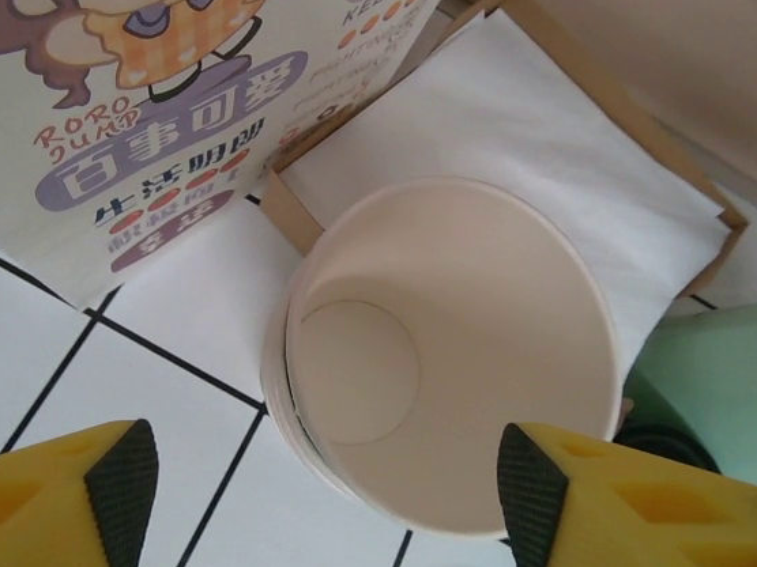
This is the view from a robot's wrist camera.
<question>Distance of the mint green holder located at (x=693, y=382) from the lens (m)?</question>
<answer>Approximately 0.290 m.</answer>
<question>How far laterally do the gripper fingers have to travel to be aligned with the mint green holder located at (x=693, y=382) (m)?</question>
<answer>0.201 m to the right.</answer>
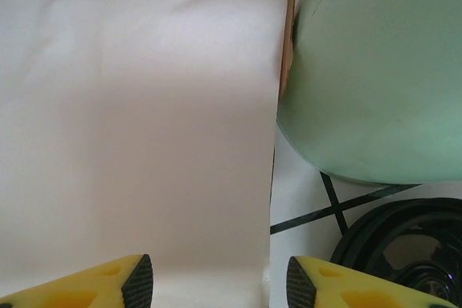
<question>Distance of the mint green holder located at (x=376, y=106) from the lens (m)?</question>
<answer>Approximately 0.079 m.</answer>
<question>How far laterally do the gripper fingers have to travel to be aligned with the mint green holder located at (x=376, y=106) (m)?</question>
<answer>0.039 m to the right.</answer>
